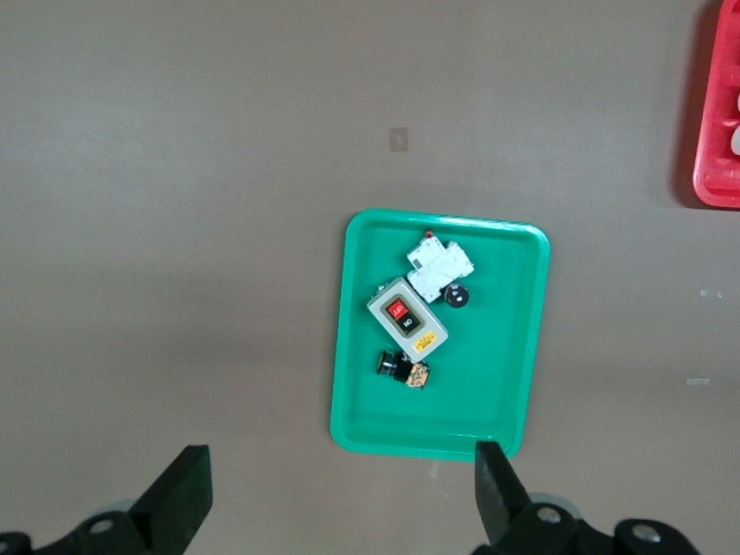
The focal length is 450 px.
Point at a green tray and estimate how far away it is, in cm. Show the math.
Location: (474, 398)
Opposite edges: (427, 457), (450, 216)
Span in pixels = √((450 - 427)² + (457 - 216)²) = 242 px
Actual span ≈ 33.1 cm
Depth = focal length · actual span / span in pixels = 450 · 33.1 / 242 = 61.5 cm
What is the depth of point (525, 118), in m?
0.570
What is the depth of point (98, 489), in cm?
65.6
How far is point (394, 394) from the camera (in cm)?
62.7
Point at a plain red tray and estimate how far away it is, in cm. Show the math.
Location: (715, 167)
Opposite edges: (716, 27), (716, 206)
Span in pixels = 206 - 27 = 179 px
Actual span ≈ 21.7 cm
Depth = focal length · actual span / span in pixels = 450 · 21.7 / 179 = 54.6 cm
